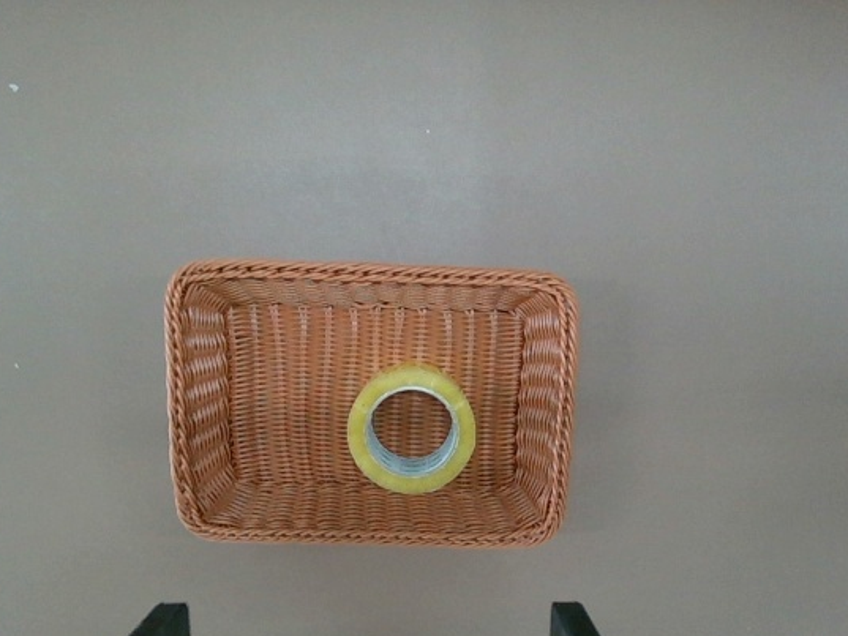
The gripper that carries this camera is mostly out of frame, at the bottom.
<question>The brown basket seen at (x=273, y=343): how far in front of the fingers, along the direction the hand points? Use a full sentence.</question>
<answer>In the pointing direction, the distance still to close between the jaws and the brown basket seen at (x=273, y=343) is 40.6 centimeters.</answer>
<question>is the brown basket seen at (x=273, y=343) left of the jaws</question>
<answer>Yes</answer>
